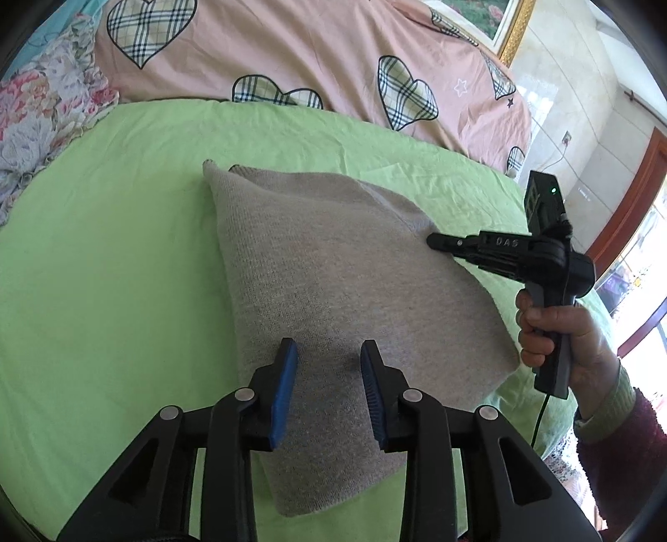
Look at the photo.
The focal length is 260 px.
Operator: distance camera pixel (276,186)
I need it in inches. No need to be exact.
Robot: 10
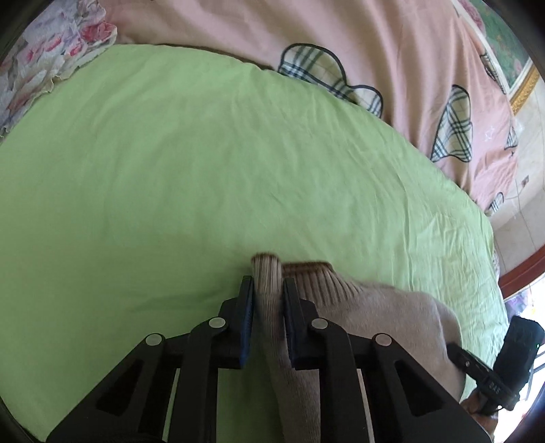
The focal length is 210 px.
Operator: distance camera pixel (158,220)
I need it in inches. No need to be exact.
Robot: 4
